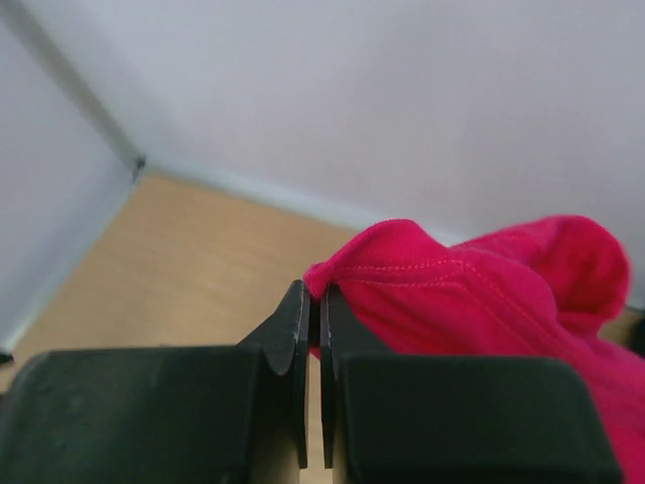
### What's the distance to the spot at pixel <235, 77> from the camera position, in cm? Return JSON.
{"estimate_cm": 55.1}

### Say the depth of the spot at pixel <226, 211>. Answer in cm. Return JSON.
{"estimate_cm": 71.8}

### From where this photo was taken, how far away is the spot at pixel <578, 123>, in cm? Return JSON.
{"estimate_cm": 38.0}

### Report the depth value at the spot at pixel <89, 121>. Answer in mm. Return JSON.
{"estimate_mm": 738}

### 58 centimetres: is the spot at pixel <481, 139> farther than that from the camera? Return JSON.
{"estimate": false}

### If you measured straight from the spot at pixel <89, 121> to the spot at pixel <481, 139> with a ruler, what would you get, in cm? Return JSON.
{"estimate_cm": 69.6}

